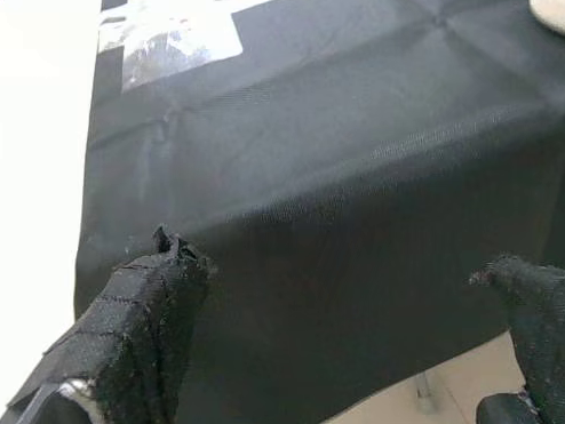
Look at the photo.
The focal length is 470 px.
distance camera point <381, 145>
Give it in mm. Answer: ~259 millimetres
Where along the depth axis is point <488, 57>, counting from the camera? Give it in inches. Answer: ~11.3 inches
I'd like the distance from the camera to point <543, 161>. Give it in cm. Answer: ~25.7 centimetres
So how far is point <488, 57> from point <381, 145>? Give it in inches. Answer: ~4.0 inches
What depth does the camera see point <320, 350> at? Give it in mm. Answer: ~305 millimetres
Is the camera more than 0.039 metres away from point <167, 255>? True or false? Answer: true
